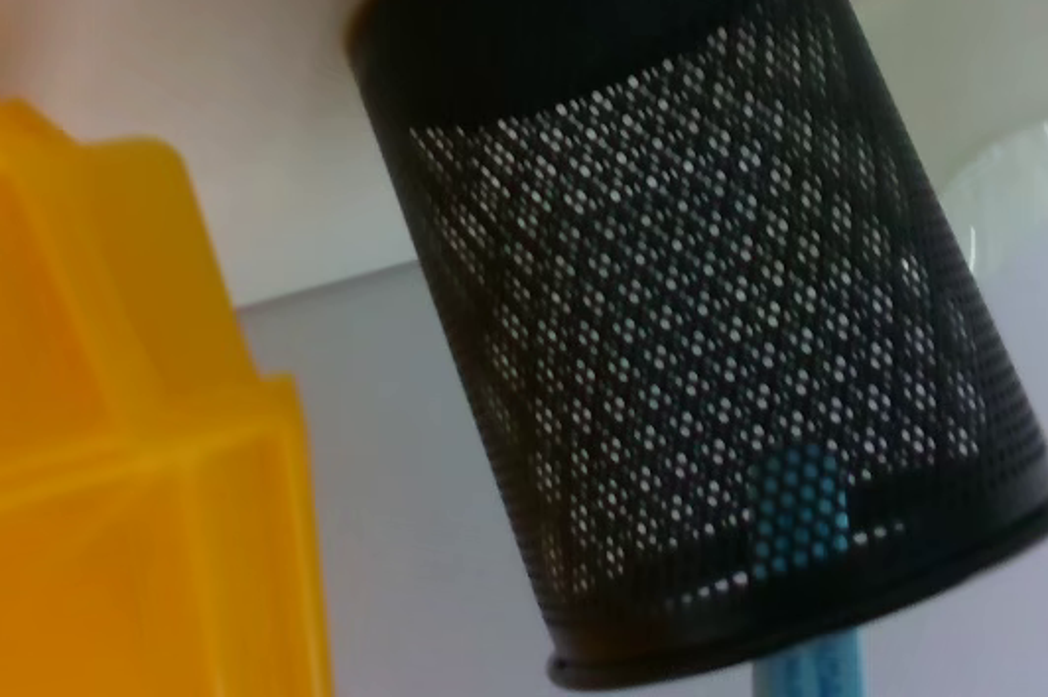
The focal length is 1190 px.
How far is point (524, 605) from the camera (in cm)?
36.1
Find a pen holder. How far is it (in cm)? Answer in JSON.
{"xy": [702, 286], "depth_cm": 15.7}
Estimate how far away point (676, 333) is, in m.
0.156
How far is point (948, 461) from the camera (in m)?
0.151
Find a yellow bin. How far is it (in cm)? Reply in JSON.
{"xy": [54, 404], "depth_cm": 11.1}
